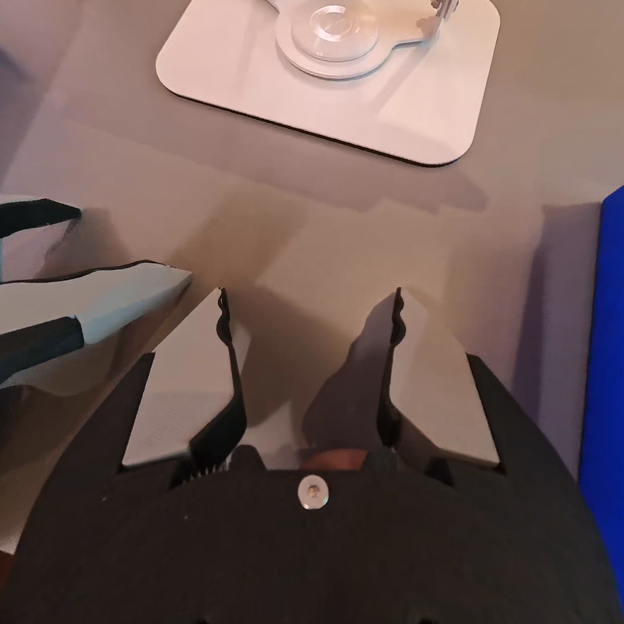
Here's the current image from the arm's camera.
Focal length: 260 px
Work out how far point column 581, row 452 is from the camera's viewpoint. Roughly 131 mm
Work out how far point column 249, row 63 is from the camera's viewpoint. Roughly 186 mm
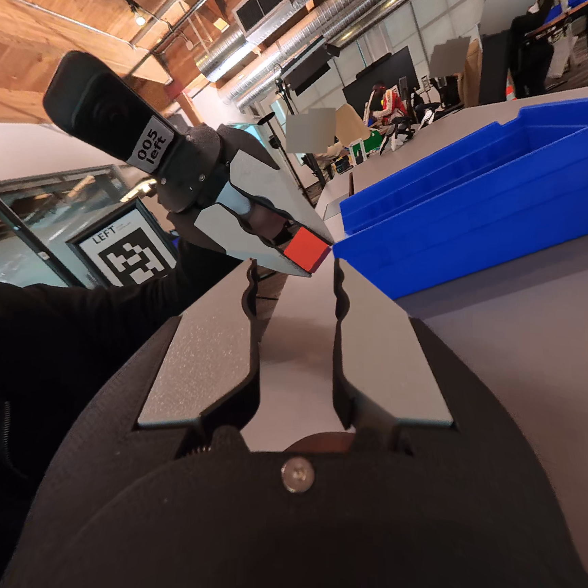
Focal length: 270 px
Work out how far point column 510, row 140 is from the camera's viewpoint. Roughly 380 mm
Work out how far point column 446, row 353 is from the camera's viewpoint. Roughly 80 mm
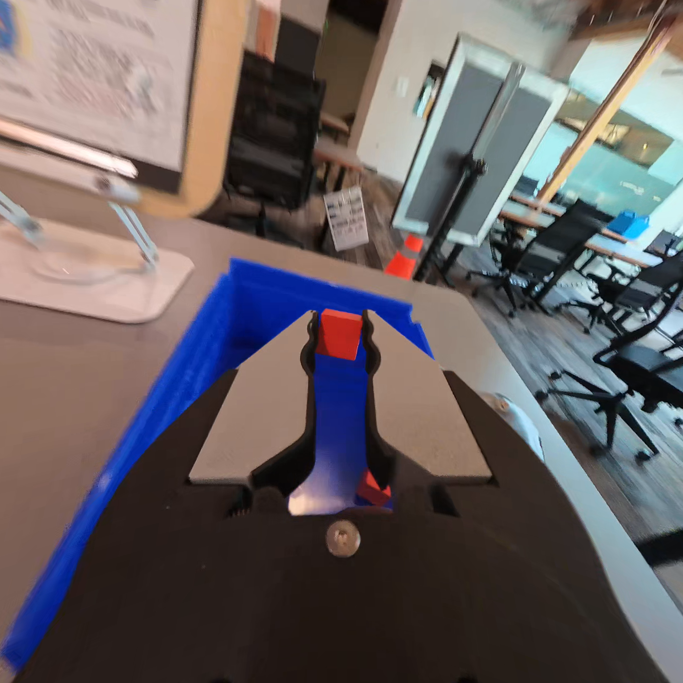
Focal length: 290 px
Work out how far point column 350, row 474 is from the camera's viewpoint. Roughly 272 mm
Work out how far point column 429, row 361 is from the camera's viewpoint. Roughly 99 mm
